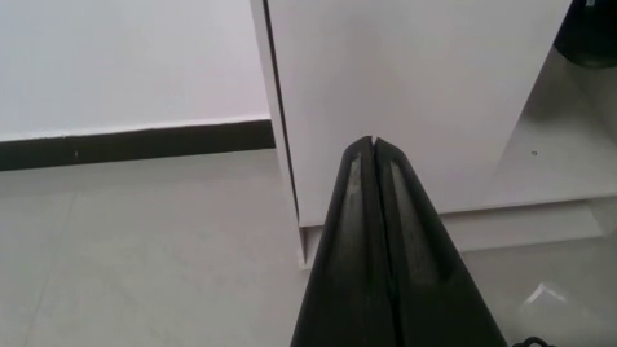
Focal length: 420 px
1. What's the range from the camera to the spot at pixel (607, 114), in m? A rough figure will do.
0.52 meters
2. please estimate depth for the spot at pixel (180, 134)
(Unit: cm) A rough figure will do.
64 centimeters
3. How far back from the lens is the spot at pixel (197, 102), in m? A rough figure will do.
0.61 meters
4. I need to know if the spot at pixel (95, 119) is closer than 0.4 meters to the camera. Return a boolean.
False
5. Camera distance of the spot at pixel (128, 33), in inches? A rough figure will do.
21 inches
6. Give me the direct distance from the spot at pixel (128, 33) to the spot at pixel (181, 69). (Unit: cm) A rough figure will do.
7 centimeters
